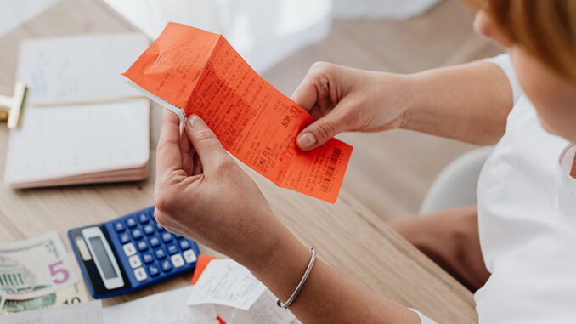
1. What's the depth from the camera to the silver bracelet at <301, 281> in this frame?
Depth: 67 centimetres.
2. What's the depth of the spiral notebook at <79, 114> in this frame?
Depth: 83 centimetres.
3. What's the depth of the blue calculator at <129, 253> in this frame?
Depth: 74 centimetres.
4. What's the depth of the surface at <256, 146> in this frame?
Depth: 72 centimetres.
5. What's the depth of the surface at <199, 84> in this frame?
Depth: 69 centimetres.
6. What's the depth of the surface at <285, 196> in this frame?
Depth: 80 centimetres.
